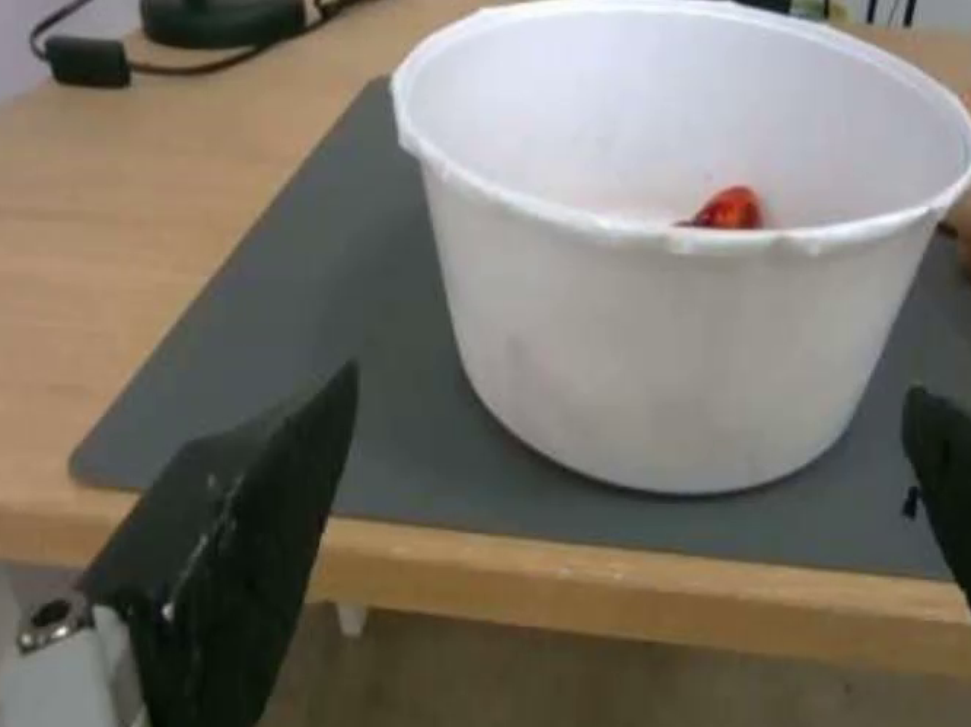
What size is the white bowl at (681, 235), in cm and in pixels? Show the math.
Physical size: about 20.2 cm
Opposite edges: (392, 87), (884, 340)
Apparent size = sqrt((884 - 392)^2 + (340 - 87)^2) = 553 px
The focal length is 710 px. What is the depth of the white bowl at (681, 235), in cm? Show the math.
Depth = focal length * physical size / apparent size = 710 * 20.2 / 553 = 25.9 cm
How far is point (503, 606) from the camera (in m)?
0.266
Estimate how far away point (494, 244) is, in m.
0.239
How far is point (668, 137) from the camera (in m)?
0.404
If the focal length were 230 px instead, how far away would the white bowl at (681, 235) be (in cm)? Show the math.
Depth = focal length * physical size / apparent size = 230 * 20.2 / 553 = 8.4 cm
